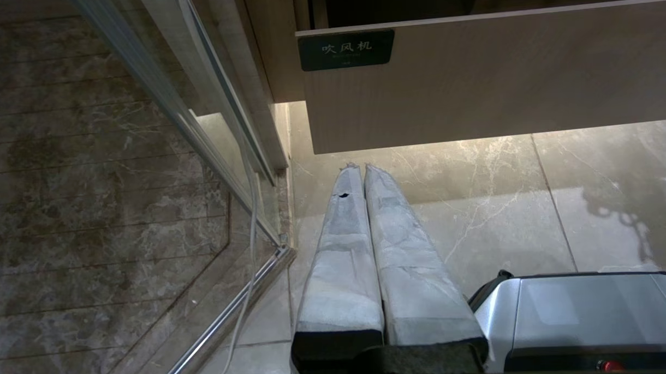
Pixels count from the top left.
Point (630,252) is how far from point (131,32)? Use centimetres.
The estimated distance from point (630,252) to point (131,32) is 91.9 centimeters.

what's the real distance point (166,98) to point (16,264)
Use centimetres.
The estimated distance from point (16,264) to point (166,98) is 74.0 centimeters.

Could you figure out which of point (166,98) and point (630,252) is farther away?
Between point (166,98) and point (630,252), the object deeper in the scene is point (630,252).

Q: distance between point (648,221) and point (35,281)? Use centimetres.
The estimated distance from point (35,281) to point (648,221) is 127.2 centimeters.

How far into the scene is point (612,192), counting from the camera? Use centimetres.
Point (612,192) sits 76.8 centimeters from the camera.

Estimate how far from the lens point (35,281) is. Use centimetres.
The image puts point (35,281) at a depth of 68.4 centimeters.

